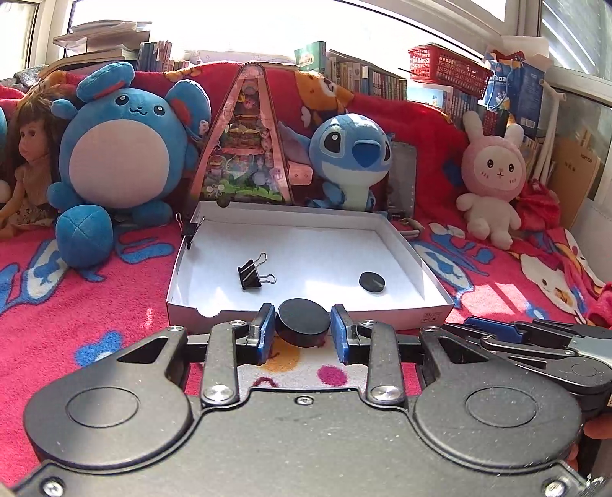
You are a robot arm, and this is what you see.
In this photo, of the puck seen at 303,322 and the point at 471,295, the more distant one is the point at 471,295.
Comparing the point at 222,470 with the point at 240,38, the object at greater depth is the point at 240,38.
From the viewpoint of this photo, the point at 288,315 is 6 inches away.
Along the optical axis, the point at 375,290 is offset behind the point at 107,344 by 6 inches.
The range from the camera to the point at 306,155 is 18 inches.
